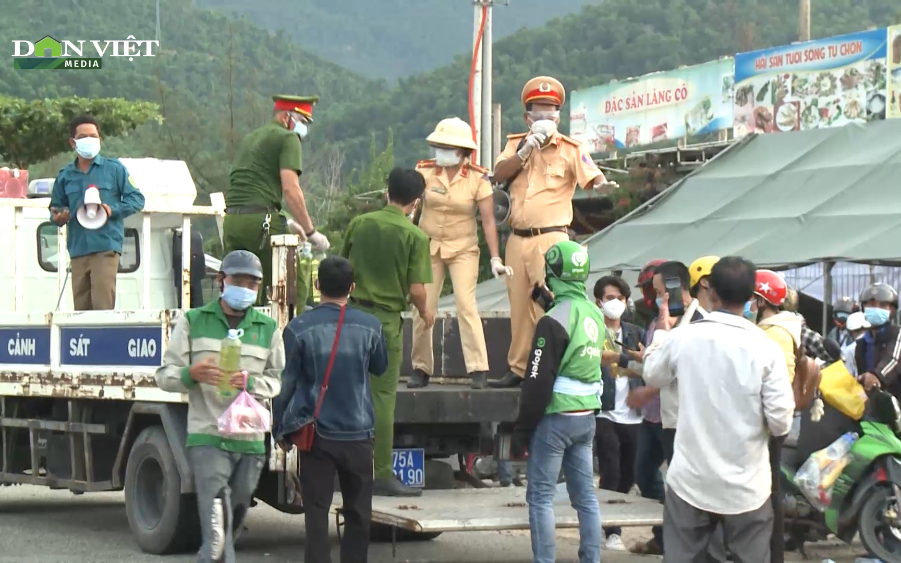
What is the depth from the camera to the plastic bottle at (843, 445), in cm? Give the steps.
Edges: (830, 455), (858, 434)
Physical size parallel to the image plane ~ 22.9 cm
Size in the image = sqrt((858 - 830)**2 + (455 - 434)**2) = 35 px
Focal length ~ 1440 px
Depth = focal length * physical size / size in the image = 1440 * 22.9 / 35 = 942.2 cm
